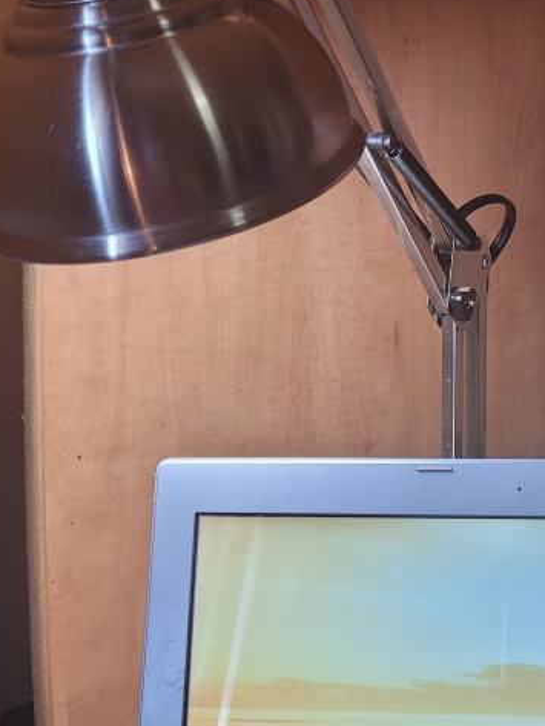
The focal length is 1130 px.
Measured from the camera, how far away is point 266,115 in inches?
16.1

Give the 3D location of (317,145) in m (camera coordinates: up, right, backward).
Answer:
(0.08, 0.02, -0.43)

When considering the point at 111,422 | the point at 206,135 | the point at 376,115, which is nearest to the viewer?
the point at 206,135

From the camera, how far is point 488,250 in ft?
2.25

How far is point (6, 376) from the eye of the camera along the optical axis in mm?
1164

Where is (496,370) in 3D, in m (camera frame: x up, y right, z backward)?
(-0.01, 0.20, -1.02)

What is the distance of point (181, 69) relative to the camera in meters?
0.40

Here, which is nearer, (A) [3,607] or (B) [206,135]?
(B) [206,135]

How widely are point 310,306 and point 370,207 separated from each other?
0.10 m

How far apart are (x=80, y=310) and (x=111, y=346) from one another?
0.04 metres

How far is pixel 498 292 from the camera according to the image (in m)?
1.01

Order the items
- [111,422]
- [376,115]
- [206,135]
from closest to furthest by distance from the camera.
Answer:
[206,135] < [376,115] < [111,422]

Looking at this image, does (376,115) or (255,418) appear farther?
(255,418)

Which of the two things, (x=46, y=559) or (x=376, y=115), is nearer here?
(x=376, y=115)

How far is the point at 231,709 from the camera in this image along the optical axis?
56 cm

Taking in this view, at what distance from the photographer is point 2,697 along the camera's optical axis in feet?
4.00

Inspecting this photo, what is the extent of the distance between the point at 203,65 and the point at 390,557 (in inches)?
10.3

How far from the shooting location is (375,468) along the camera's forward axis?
0.55m

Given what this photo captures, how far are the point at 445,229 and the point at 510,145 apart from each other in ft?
1.16

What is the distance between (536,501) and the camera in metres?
0.53

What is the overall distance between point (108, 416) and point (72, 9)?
49 centimetres

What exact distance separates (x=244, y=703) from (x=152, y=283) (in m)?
0.38

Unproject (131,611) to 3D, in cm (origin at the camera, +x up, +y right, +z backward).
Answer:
(-19, -11, -91)
